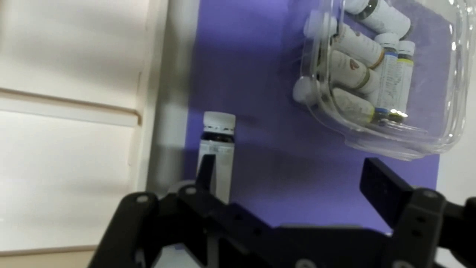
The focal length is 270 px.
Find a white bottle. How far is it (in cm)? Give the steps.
Pixel: (352, 43)
Endpoints: (339, 50), (350, 28)
Apparent size = sqrt((350 - 339)^2 + (50 - 28)^2) = 25 px
True size: about 2.1 cm
Distance from the camera = focal length * true size / apparent size = 270 * 2.1 / 25 = 22.7 cm
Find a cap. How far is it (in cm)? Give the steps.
Pixel: (218, 121)
Endpoints: (203, 120), (235, 125)
Apparent size = sqrt((235 - 203)^2 + (125 - 120)^2) = 32 px
True size: about 2.2 cm
Distance from the camera = focal length * true size / apparent size = 270 * 2.2 / 32 = 18.6 cm
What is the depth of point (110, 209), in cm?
17.3
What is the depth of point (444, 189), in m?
0.357
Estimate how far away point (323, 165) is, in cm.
25.7
